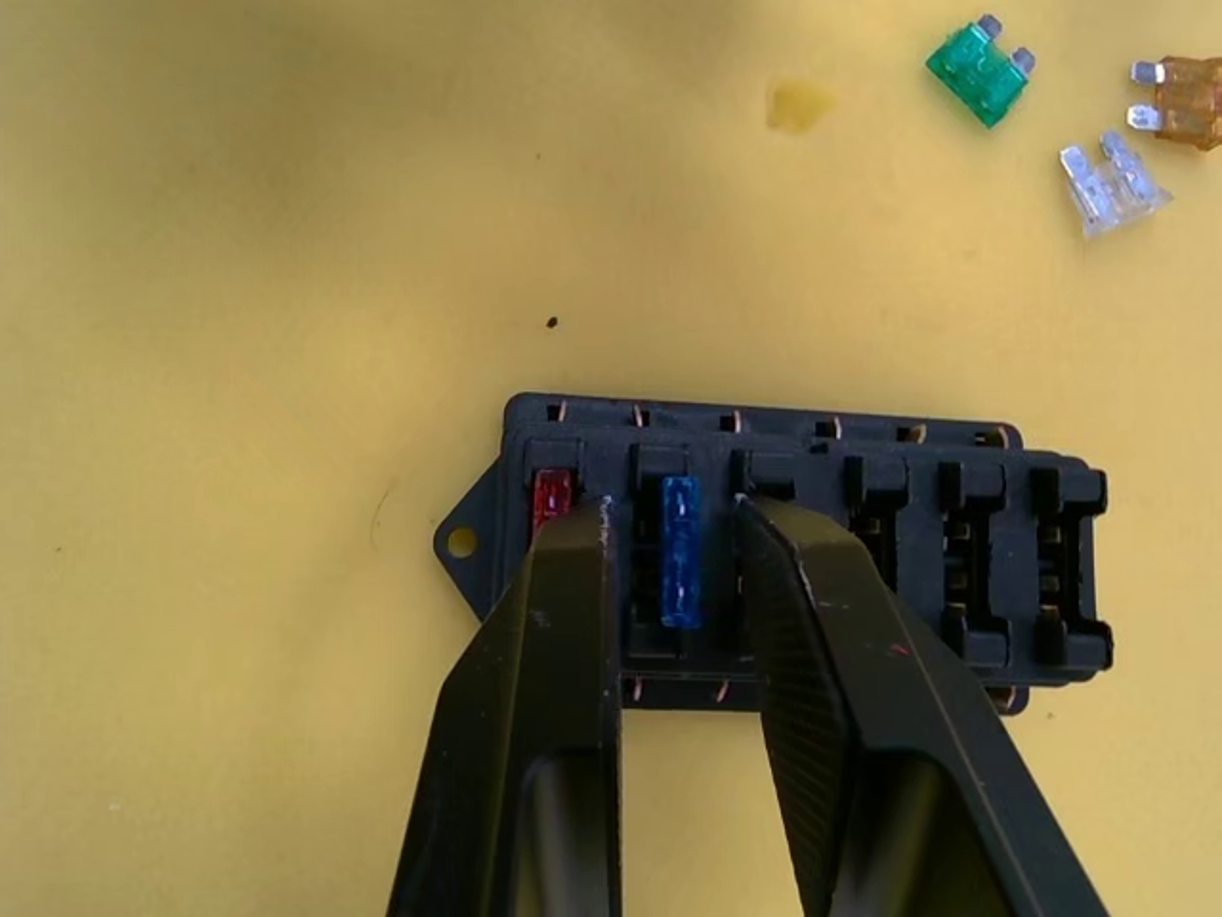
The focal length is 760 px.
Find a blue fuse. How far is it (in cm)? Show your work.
Position in the image: (678, 551)
Edge pixels: (679, 627), (681, 476)
Size in the image = √((681 - 679)² + (627 - 476)²) = 151 px
Real size ≈ 2.1 cm
Depth = focal length × real size / size in the image = 760 × 2.1 / 151 = 10.6 cm
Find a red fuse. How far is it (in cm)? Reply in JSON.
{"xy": [550, 497], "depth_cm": 10.7}
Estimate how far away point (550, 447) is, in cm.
10.8
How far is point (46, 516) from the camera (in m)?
0.118
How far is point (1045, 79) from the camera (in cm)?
14.9
